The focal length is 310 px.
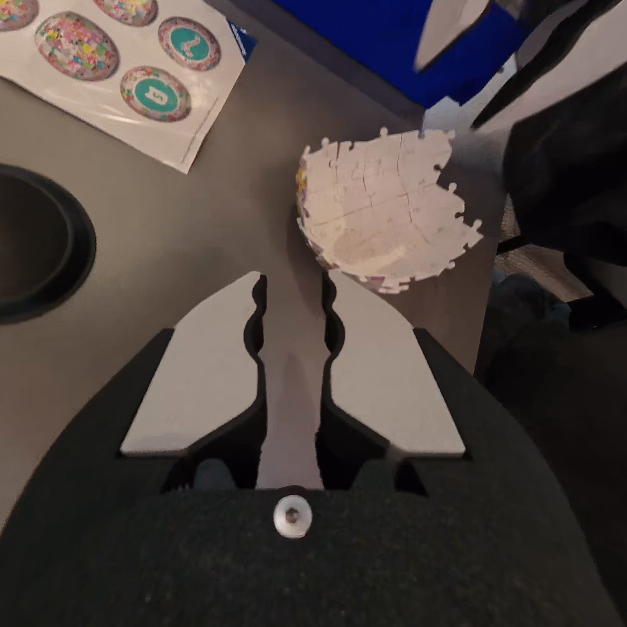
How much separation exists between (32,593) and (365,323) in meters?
0.08

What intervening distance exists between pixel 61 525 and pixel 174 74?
0.905 ft

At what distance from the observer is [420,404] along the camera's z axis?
7.4 centimetres

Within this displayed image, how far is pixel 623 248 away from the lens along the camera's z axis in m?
0.34

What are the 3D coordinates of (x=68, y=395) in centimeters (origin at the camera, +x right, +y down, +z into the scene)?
(-13.5, 4.4, 16.9)

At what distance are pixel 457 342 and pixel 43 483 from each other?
0.31 meters

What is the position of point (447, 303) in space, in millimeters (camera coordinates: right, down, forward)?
(127, -11, 308)

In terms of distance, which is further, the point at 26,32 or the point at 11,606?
the point at 26,32

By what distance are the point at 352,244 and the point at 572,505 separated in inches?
11.36

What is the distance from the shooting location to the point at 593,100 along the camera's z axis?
0.945ft

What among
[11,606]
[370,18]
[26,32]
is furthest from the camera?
[370,18]

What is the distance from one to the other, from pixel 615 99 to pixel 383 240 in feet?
0.84

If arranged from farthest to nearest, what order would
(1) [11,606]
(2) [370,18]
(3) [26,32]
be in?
(2) [370,18] → (3) [26,32] → (1) [11,606]

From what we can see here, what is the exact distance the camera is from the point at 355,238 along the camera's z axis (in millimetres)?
232

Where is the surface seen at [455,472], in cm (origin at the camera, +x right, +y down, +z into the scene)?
(2.6, 2.9, 6.2)

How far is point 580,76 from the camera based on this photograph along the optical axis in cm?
12.2

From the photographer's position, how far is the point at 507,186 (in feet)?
1.24

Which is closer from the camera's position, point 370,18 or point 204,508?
point 204,508

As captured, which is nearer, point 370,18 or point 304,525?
point 304,525

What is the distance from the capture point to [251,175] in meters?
0.23

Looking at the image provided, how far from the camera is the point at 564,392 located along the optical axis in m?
0.31

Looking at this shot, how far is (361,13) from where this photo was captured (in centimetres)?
25.9

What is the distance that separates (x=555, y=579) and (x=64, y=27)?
328 millimetres
